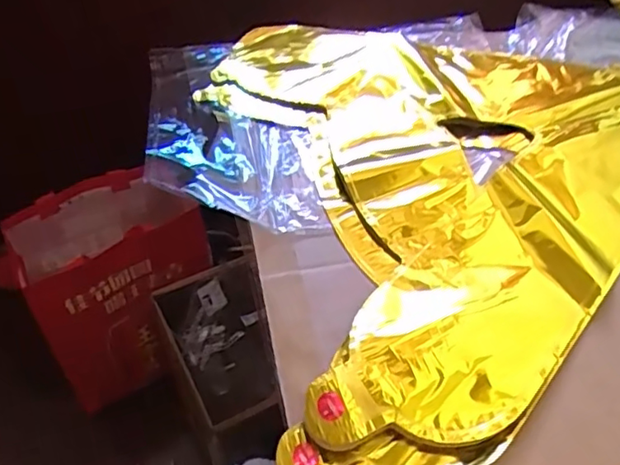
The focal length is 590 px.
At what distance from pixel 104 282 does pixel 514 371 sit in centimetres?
67.6

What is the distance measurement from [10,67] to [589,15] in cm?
65.2

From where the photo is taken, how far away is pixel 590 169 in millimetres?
472

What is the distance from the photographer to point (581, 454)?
336mm

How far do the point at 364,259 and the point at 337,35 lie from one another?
26.9cm

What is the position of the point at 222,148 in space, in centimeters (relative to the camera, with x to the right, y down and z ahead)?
(-7.3, -6.9, 48.8)

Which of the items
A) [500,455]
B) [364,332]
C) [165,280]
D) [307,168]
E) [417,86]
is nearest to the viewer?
[500,455]

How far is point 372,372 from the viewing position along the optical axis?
34.6cm

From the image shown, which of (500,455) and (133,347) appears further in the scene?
(133,347)

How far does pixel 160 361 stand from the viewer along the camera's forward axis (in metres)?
1.089

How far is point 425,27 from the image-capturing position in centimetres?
59.2

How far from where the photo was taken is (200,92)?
531 mm

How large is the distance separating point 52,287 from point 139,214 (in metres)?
0.213

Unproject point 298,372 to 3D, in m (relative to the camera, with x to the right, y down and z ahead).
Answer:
(-0.007, 0.085, 0.360)

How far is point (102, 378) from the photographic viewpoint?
3.522ft

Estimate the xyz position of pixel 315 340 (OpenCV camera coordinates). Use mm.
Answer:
(3, 68, 373)

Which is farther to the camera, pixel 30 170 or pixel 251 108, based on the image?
pixel 30 170

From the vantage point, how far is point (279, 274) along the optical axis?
1.311 ft

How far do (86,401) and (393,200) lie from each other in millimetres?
892

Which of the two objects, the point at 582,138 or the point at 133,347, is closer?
the point at 582,138

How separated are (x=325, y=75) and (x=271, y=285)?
0.767 feet

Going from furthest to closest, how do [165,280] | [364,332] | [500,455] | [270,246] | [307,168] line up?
1. [165,280]
2. [307,168]
3. [270,246]
4. [364,332]
5. [500,455]

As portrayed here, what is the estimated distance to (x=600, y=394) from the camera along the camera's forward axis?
359 millimetres
